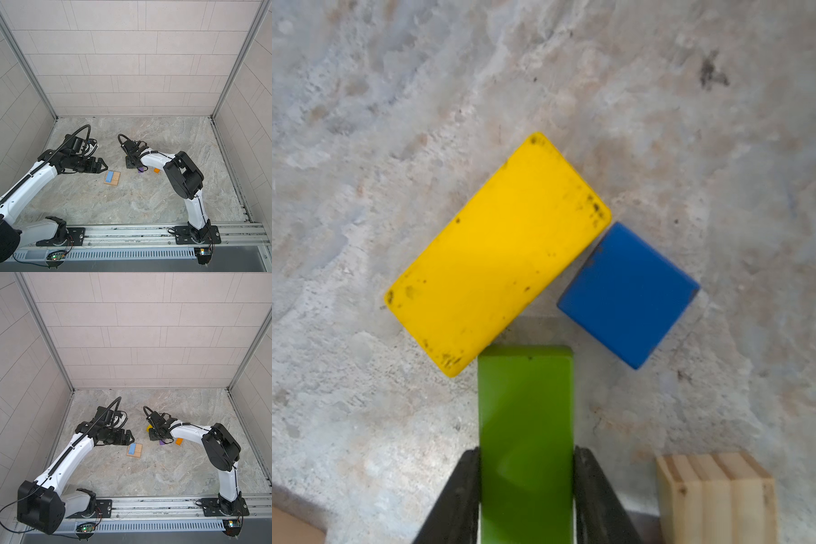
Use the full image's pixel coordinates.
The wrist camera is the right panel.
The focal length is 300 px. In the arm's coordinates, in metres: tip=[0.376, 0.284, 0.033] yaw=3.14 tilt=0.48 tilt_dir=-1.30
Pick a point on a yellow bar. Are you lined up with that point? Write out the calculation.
Yellow bar: at (498, 254)
Going straight down, the gripper lands at: (522, 469)
Gap right in the picture ≈ -0.004 m
Gap up in the picture ≈ 0.060 m
Picture right, in the arm's axes = (cos(yaw), sin(yaw)) = (cos(3.14), sin(3.14)) = (-1.000, 0.002)
Picture up, in the arm's axes = (-sin(yaw), cos(yaw)) = (-0.002, -1.000)
Move = gap right × picture right + gap up × picture up = -0.004 × (-1.000, 0.002) + 0.060 × (-0.002, -1.000) = (0.004, -0.060) m
Goal = tip + move = (0.376, 0.284) + (0.004, -0.060) = (0.380, 0.224) m
Distance to move = √(0.004² + (-0.060)²) = 0.060 m
Lined up (within 0.02 m)? 0.060 ≥ 0.02, so no
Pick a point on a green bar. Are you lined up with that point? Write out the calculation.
Green bar: at (525, 414)
Going straight down, the gripper lands at: (522, 469)
Gap right in the picture ≈ 0.001 m
Gap up in the picture ≈ 0.016 m
Picture right, in the arm's axes = (cos(yaw), sin(yaw)) = (cos(3.14), sin(3.14)) = (-1.000, 0.002)
Picture up, in the arm's axes = (-sin(yaw), cos(yaw)) = (-0.002, -1.000)
Move = gap right × picture right + gap up × picture up = 0.001 × (-1.000, 0.002) + 0.016 × (-0.002, -1.000) = (-0.001, -0.016) m
Goal = tip + move = (0.376, 0.284) + (-0.001, -0.016) = (0.375, 0.268) m
Distance to move = √((-0.001)² + (-0.016)²) = 0.016 m
Lined up (within 0.02 m)? 0.016 < 0.02, so yes
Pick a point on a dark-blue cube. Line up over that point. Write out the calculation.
Dark-blue cube: at (627, 293)
Going straight down, the gripper lands at: (522, 469)
Gap right in the picture ≈ 0.031 m
Gap up in the picture ≈ 0.050 m
Picture right, in the arm's axes = (cos(yaw), sin(yaw)) = (cos(3.14), sin(3.14)) = (-1.000, 0.002)
Picture up, in the arm's axes = (-sin(yaw), cos(yaw)) = (-0.002, -1.000)
Move = gap right × picture right + gap up × picture up = 0.031 × (-1.000, 0.002) + 0.050 × (-0.002, -1.000) = (-0.031, -0.050) m
Goal = tip + move = (0.376, 0.284) + (-0.031, -0.050) = (0.345, 0.234) m
Distance to move = √((-0.031)² + (-0.050)²) = 0.059 m
Already lined up (within 0.02 m)? 0.059 ≥ 0.02, so no
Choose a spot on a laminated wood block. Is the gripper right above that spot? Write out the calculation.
Laminated wood block: at (717, 499)
Going straight down, the gripper lands at: (522, 469)
Gap right in the picture ≈ 0.058 m
Gap up in the picture ≈ -0.006 m
Picture right, in the arm's axes = (cos(yaw), sin(yaw)) = (cos(3.14), sin(3.14)) = (-1.000, 0.002)
Picture up, in the arm's axes = (-sin(yaw), cos(yaw)) = (-0.002, -1.000)
Move = gap right × picture right + gap up × picture up = 0.058 × (-1.000, 0.002) + (-0.006) × (-0.002, -1.000) = (-0.058, 0.006) m
Goal = tip + move = (0.376, 0.284) + (-0.058, 0.006) = (0.318, 0.290) m
Distance to move = √((-0.058)² + 0.006²) = 0.058 m
Lined up (within 0.02 m)? 0.058 ≥ 0.02, so no
